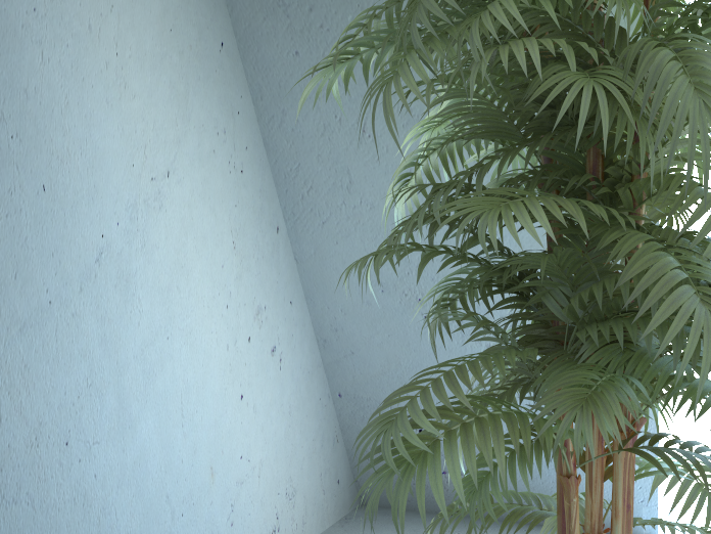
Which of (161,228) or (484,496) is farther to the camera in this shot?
(161,228)

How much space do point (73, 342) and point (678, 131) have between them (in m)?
1.31

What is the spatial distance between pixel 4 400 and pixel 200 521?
0.86m

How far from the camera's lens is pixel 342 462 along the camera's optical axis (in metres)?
3.40

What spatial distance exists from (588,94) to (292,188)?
1.71 m

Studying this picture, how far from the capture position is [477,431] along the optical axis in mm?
1197

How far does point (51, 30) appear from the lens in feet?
5.82

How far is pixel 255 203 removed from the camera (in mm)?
2653

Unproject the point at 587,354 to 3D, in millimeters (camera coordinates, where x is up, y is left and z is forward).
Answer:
(-127, -337, 1317)

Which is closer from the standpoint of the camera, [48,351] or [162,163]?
[48,351]

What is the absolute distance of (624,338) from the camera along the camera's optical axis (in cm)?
134

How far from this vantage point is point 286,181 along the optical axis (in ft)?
9.03

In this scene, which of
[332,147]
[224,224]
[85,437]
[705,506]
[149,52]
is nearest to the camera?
[85,437]

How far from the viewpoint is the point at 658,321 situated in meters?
1.01

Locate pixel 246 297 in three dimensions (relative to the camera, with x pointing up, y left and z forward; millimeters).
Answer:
(-86, 313, 2611)

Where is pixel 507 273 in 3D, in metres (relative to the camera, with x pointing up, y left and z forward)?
(-0.01, -0.24, 1.46)

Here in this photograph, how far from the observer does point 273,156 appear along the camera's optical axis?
271cm

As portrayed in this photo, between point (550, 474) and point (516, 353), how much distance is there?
1982 millimetres

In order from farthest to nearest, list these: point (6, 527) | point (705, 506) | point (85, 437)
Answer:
point (705, 506)
point (85, 437)
point (6, 527)

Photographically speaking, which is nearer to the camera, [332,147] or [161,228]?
[161,228]

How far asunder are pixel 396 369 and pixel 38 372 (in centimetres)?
154

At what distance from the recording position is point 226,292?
8.18 feet

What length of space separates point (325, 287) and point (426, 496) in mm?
1010
